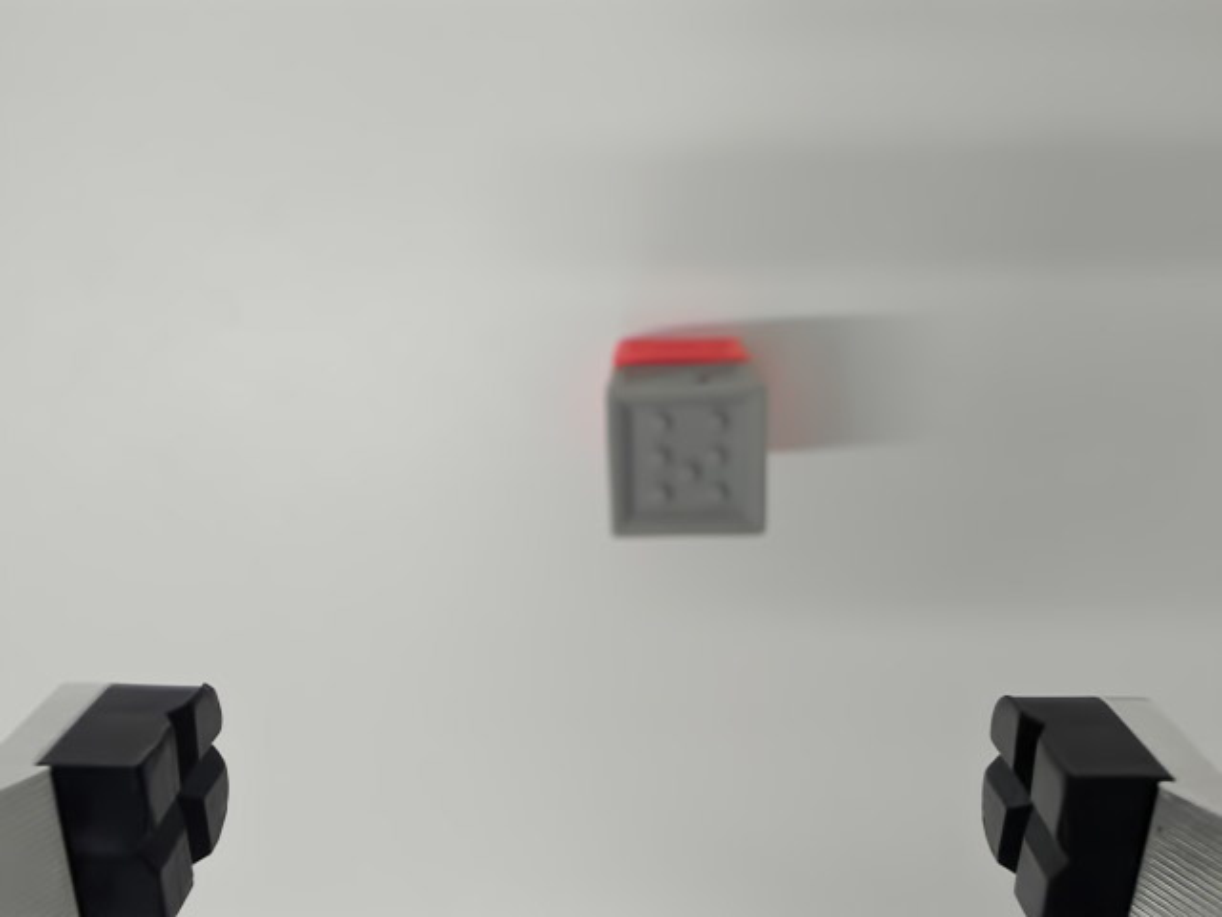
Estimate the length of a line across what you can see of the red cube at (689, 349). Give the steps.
True span: about 5.5 cm
Edge pixels: (615, 352), (745, 348)
Span in pixels = sqrt((745 - 615)^2 + (352 - 348)^2) = 130 px
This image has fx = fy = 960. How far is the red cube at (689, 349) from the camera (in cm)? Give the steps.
Depth = focal length * true span / span in pixels = 960 * 5.5 / 130 = 40.6 cm
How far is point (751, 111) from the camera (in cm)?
40.3
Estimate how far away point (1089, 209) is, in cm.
40.8
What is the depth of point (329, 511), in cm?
44.9
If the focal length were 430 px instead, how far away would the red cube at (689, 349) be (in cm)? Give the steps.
Depth = focal length * true span / span in pixels = 430 * 5.5 / 130 = 18.2 cm
